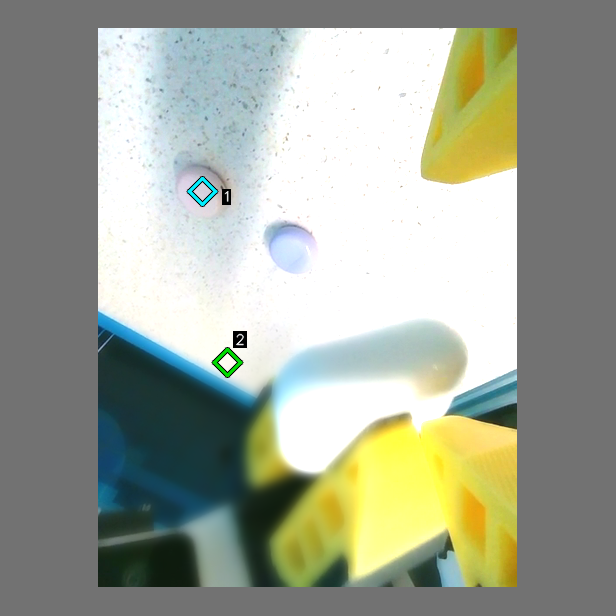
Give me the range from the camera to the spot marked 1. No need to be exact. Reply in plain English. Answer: Relative to the camera, the spot marked 1 sits at a depth of 307mm.
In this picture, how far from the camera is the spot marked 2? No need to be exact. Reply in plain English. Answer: Seen from the camera, the spot marked 2 lies at a depth of 561mm.
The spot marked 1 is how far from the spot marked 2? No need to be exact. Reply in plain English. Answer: A straight line from the spot marked 2 to the spot marked 1 would be 322mm long.
